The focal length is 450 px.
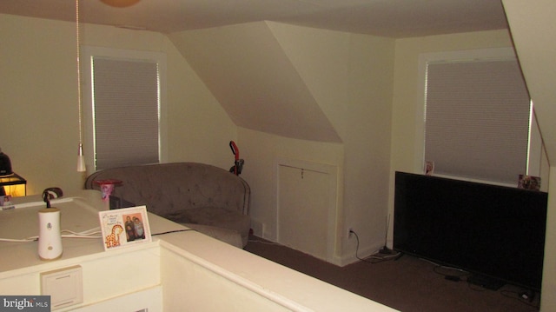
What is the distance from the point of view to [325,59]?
4.32m

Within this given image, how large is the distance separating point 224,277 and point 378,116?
151 inches

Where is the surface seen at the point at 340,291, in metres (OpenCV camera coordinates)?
(0.18, 0.39, 1.29)

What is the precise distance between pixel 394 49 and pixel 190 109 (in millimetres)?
2462

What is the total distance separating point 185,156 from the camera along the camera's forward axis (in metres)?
5.45

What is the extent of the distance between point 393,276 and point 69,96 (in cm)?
368

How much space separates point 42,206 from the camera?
2242mm

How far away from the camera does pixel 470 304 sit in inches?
152

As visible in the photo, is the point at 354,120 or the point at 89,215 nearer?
the point at 89,215

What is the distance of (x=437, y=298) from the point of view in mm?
3984

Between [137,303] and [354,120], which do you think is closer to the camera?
[137,303]

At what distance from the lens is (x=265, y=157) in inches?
217

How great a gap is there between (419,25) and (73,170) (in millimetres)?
3625

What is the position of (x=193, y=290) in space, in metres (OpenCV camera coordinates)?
(-0.30, 0.47, 1.59)

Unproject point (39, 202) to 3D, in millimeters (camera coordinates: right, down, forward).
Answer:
(-1198, 236, 2271)

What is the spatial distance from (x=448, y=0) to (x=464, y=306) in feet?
8.21

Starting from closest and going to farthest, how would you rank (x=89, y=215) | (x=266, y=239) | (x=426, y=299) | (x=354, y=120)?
(x=89, y=215) → (x=426, y=299) → (x=354, y=120) → (x=266, y=239)

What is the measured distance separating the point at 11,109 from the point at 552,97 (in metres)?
4.38

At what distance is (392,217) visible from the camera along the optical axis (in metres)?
5.21

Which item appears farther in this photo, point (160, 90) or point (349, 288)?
point (160, 90)

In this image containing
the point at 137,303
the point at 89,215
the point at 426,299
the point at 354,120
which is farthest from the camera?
the point at 354,120

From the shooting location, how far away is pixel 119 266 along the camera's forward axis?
1.66m

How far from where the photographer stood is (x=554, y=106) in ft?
9.11
